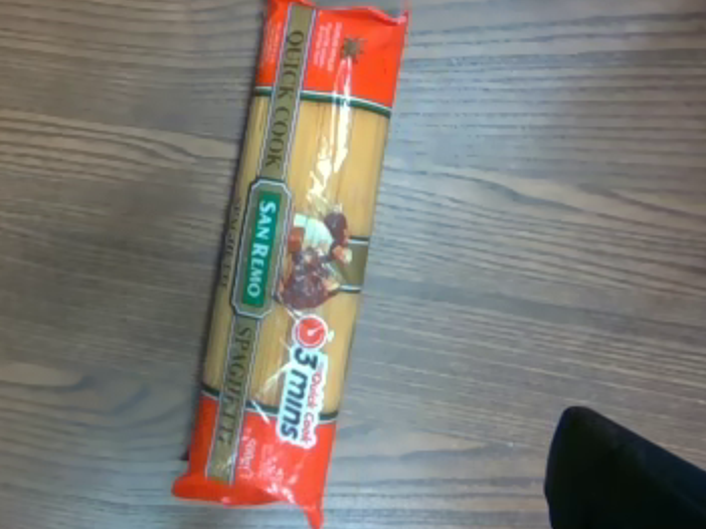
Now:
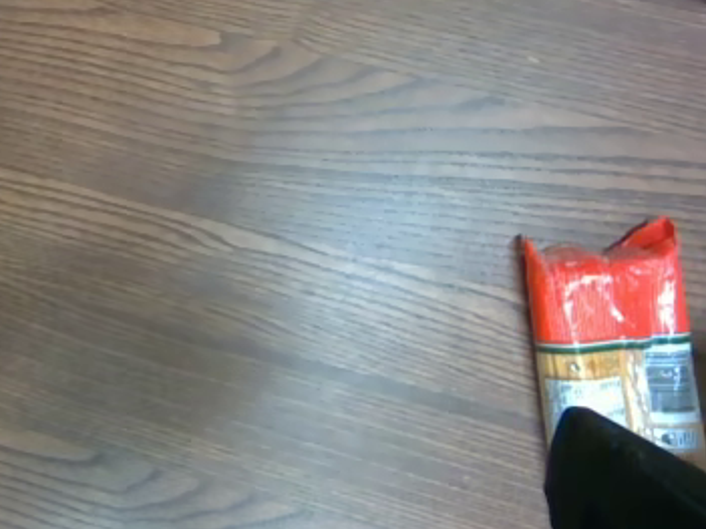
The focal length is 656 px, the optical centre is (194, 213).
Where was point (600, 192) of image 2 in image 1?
[574, 57]
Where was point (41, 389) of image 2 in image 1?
[22, 320]
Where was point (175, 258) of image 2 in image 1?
[140, 175]
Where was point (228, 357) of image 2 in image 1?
[203, 268]
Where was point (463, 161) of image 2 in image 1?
[427, 41]
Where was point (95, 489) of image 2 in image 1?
[86, 412]
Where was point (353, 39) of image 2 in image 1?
out of view
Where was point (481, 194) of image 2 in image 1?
[448, 73]
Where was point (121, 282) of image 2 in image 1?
[88, 206]
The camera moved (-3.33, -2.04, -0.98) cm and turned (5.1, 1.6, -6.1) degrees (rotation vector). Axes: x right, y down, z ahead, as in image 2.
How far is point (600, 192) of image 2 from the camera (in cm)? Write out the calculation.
Same point in image 1: (574, 57)
Lens distortion: small
Corrected for the turn = (574, 57) rotated by (-5.1, -1.6, 6.1) degrees = (556, 158)
Parallax in x = 556 - 600 = -44 px
Pixels from centre = 556 - 194 = 362 px
Depth = (focal length * move right - pixels from centre * move ahead) / parallax = (656 * (-3.33) - 362 * (-0.98)) / (-44) = (-2184.48 - (-354.76)) / (-44) = -1829.72 / (-44) = 41.6 cm
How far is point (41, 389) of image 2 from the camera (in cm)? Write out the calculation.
Same point in image 1: (22, 320)
Lens distortion: small
Corrected for the turn = (22, 320) rotated by (-5.1, -1.6, 6.1) degrees = (-15, 361)
Parallax in x = -15 - 41 = -56 px
Pixels from centre = -15 - 194 = -209 px
Depth = (focal length * move right - pixels from centre * move ahead) / parallax = (656 * (-3.33) - (-209) * (-0.98)) / (-56) = (-2184.48 - 204.82) / (-56) = -2389.3 / (-56) = 42.7 cm
